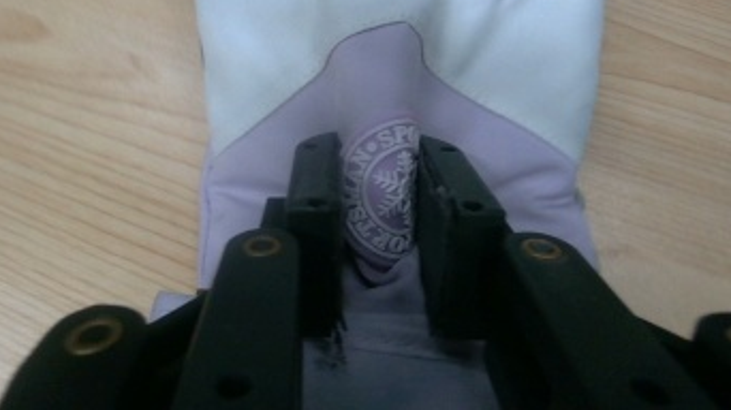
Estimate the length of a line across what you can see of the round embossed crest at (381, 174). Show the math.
Physical size ~ 2.8 cm
Opposite edges: (381, 124), (381, 265)
Apparent size = 265 - 124 = 141 px
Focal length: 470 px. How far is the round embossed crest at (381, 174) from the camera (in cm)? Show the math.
Depth = focal length * physical size / apparent size = 470 * 2.8 / 141 = 9.3 cm
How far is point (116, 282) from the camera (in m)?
0.119
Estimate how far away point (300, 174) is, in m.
0.087
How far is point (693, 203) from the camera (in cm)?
12.7
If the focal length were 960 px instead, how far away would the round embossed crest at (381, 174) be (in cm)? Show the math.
Depth = focal length * physical size / apparent size = 960 * 2.8 / 141 = 19.1 cm
